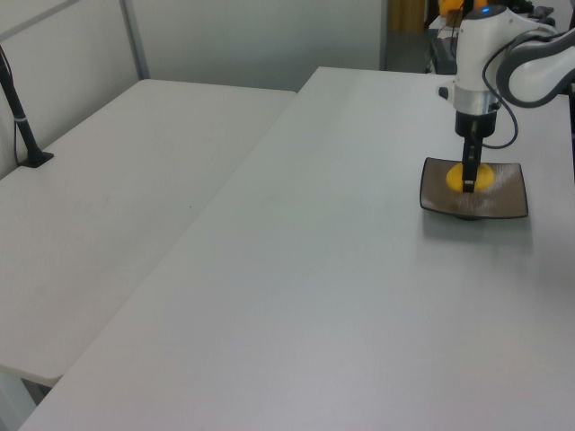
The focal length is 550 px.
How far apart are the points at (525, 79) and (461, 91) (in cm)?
15.8
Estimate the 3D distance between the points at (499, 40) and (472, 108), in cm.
12.8
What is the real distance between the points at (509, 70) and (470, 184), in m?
0.29
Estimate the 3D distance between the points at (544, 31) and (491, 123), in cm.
18.6
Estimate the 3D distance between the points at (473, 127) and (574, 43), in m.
0.25
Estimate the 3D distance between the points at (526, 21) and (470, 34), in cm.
9.6
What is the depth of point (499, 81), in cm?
90.7
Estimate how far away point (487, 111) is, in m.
1.01
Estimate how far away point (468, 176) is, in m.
1.09
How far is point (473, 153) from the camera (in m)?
1.06
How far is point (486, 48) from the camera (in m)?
0.94
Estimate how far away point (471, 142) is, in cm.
106.3
